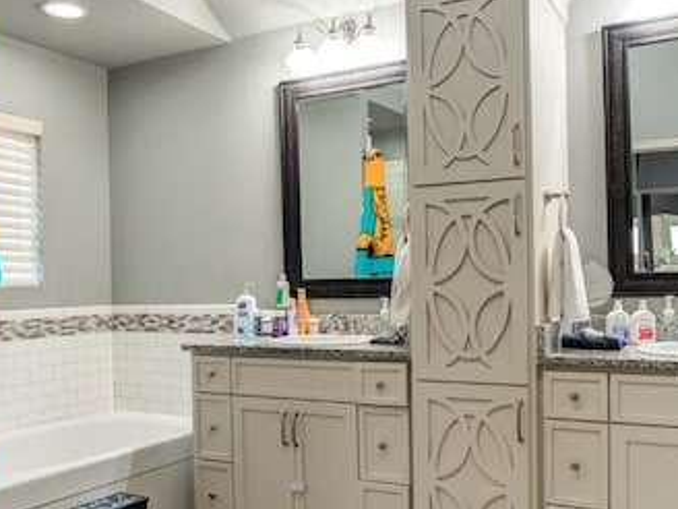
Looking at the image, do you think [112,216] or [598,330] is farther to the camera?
[112,216]

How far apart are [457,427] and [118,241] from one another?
2528 millimetres

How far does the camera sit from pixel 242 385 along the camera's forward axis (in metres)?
3.27

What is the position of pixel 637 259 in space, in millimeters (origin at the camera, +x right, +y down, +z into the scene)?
(1200, 23, 3014)

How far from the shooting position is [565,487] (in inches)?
101

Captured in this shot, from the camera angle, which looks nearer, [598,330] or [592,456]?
[592,456]

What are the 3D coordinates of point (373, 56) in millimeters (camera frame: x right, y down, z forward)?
(163, -938, 3637)

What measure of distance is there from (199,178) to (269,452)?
1.67 meters

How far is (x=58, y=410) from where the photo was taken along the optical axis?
4041 mm

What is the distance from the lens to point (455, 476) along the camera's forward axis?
2.72 m

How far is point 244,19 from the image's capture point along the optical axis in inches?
155

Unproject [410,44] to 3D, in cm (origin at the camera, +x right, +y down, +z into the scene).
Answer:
(27, -78, 286)

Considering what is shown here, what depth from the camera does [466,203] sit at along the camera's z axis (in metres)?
2.73

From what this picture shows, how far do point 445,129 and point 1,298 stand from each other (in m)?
2.42

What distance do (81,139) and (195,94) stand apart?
2.36 ft

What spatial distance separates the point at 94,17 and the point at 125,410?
2.14m

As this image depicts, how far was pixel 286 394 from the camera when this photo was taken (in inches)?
124

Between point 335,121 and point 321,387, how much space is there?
139cm

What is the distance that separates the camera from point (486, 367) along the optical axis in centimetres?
268

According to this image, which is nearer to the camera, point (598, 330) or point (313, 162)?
point (598, 330)

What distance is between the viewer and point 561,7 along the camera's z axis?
9.94 ft

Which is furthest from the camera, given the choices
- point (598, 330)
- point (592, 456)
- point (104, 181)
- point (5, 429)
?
point (104, 181)

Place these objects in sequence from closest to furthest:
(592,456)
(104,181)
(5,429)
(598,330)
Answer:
(592,456), (598,330), (5,429), (104,181)
